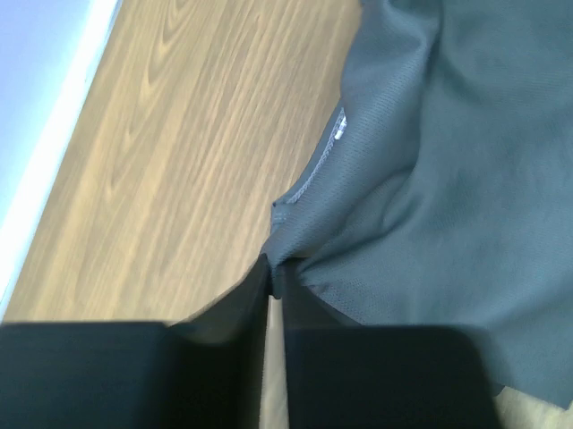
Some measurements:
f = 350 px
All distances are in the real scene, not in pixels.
<question>For the log: distance between pixel (559, 223) and pixel (194, 166)?</question>
<answer>approx. 22.8 centimeters</answer>
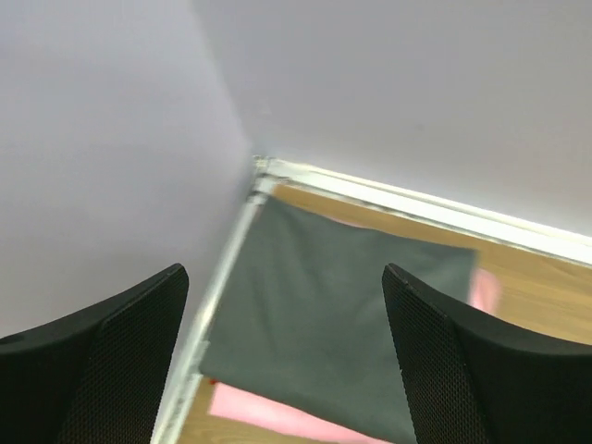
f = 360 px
<question>For the log: distance between pixel (322, 253) and pixel (202, 240)?</question>
<answer>approx. 15.6 centimeters</answer>
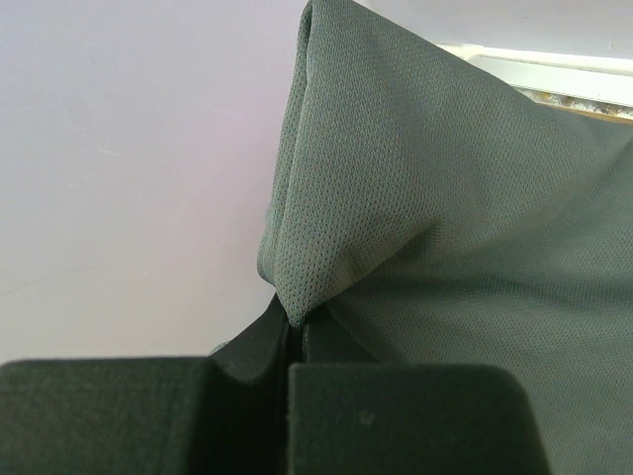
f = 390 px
<question>For the log: distance between pixel (515, 36) and pixel (544, 145)?</question>
<answer>approx. 19.7 centimeters</answer>
